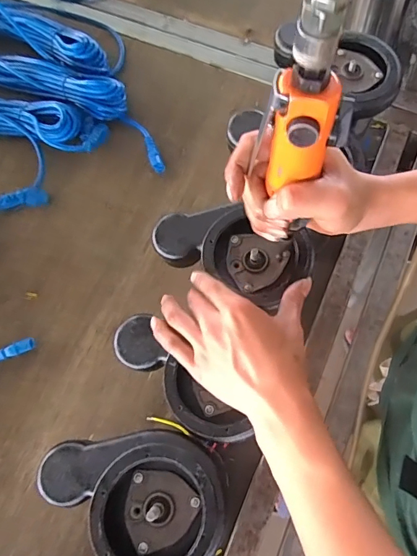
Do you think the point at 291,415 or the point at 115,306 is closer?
the point at 291,415

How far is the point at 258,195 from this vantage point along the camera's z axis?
0.31 meters

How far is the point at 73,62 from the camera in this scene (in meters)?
0.76

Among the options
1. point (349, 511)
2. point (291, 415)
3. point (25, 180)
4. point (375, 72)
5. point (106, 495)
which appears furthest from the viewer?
point (25, 180)

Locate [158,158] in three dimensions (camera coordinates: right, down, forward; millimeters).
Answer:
(-74, -187, 677)

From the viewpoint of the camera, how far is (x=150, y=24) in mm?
813

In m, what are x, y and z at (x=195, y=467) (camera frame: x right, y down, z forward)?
(-0.009, 0.167, 0.367)

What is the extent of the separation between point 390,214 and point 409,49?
53.9 centimetres

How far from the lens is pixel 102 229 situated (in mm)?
670

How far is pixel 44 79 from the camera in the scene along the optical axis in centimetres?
73.6

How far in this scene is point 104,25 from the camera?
823mm

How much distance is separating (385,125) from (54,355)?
2.068 ft

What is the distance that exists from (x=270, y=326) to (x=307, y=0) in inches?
9.18

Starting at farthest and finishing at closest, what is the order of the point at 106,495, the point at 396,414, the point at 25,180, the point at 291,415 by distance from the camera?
the point at 25,180 > the point at 396,414 > the point at 106,495 > the point at 291,415

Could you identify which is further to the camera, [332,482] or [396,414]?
[396,414]

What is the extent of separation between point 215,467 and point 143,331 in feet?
0.47

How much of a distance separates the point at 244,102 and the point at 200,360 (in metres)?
0.52

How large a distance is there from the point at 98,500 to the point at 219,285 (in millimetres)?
214

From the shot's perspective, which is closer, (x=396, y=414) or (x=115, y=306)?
(x=396, y=414)

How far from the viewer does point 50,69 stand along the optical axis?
73.6 cm

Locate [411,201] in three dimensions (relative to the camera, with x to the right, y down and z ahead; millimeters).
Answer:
(164, -60, 316)

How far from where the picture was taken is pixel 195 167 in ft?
2.25

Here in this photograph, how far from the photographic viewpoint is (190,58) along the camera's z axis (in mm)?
767
